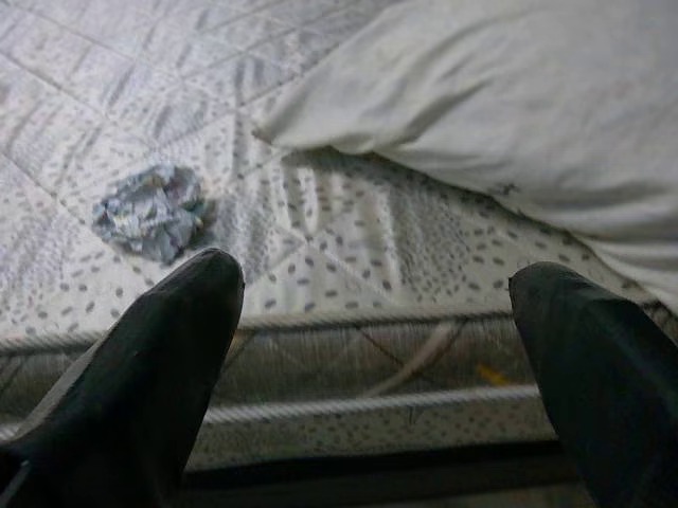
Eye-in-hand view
Across, is the wad at [148, 211] bigger than 7.2 inches? Return JSON.
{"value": false}

Distance of the pillow at [477, 106] from the lens? Use inches. Return JSON.
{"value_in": 11.6}

How far is the pillow at [477, 106] away from the wad at [148, 211]? Use inches. Return JSON.
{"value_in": 9.7}

